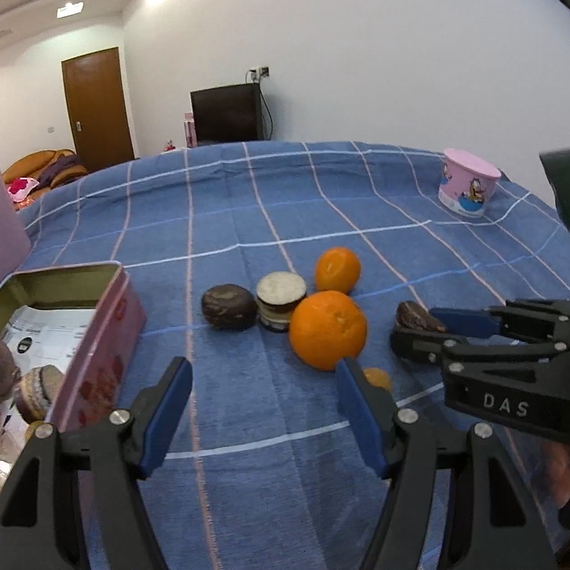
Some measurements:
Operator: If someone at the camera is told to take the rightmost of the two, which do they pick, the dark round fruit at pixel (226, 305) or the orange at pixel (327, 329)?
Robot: the orange
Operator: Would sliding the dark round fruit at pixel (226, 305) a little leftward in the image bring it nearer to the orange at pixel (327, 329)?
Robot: no
